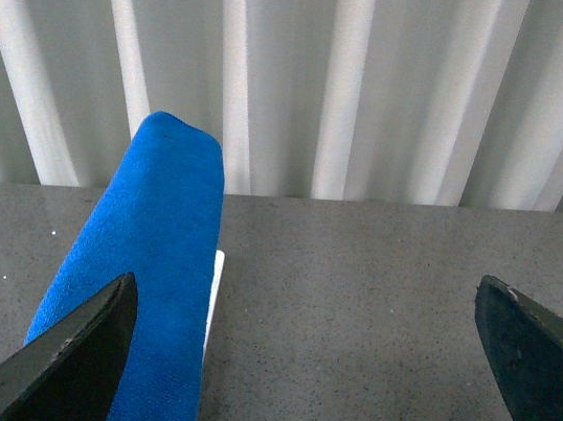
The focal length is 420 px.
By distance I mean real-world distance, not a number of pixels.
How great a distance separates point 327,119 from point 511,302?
55.9 centimetres

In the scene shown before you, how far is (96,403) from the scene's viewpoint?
0.082m

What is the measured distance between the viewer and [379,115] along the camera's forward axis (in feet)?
2.076

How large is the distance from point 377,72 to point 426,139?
0.143 meters

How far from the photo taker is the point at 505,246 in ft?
2.025

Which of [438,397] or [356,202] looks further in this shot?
[356,202]

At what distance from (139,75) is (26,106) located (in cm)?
19.2

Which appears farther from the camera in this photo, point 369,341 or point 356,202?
point 356,202

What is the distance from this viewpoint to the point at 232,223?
0.622 m

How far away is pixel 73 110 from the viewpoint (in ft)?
2.045

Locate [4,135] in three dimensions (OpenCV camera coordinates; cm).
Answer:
(-46.4, -12.6, 67.4)

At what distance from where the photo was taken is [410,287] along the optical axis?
1.722ft

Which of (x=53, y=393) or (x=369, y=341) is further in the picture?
(x=369, y=341)

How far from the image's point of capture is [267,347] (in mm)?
431

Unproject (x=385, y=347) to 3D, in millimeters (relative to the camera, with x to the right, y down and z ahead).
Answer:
(108, 143, 442)

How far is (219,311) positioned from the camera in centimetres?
46.9

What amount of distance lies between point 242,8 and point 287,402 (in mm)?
452

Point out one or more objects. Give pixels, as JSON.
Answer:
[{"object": "towel", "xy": [144, 251]}]
